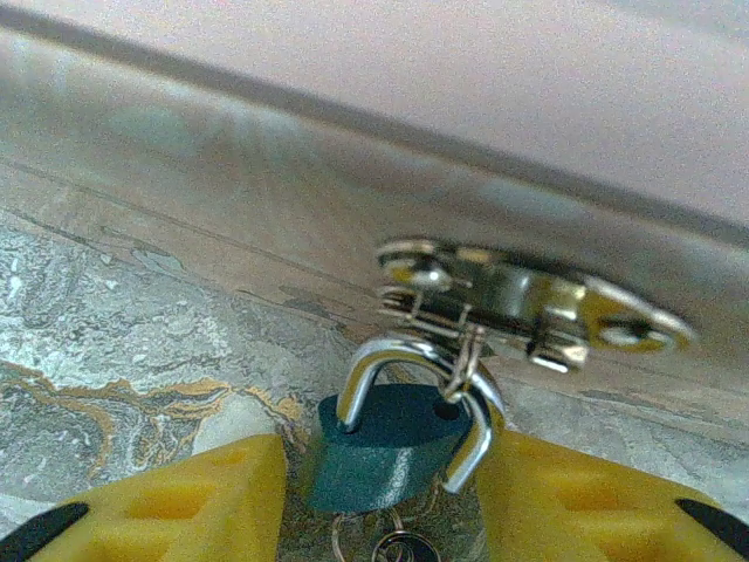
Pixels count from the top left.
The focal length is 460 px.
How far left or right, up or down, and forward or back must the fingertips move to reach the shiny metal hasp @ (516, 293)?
0.013 meters to the right, 0.051 meters up, 0.028 meters back
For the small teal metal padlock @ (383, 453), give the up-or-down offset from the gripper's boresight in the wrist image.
0.019 meters up
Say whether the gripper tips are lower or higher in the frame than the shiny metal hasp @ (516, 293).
lower
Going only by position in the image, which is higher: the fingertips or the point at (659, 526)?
the fingertips
